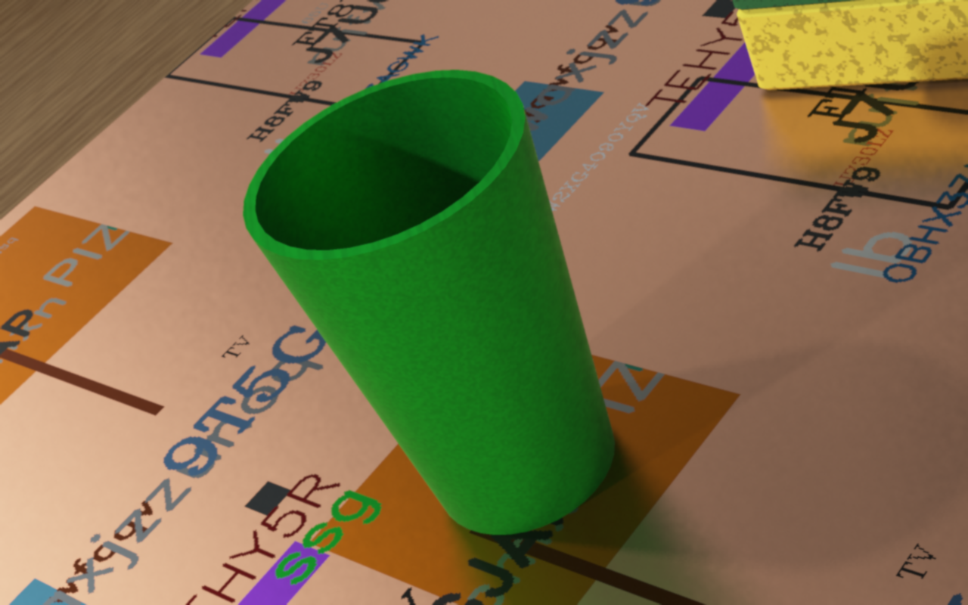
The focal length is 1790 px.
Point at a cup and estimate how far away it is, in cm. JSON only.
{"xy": [443, 290], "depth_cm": 37.7}
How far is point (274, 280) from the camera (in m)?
0.554
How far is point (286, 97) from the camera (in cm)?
64.1
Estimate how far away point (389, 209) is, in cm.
43.1
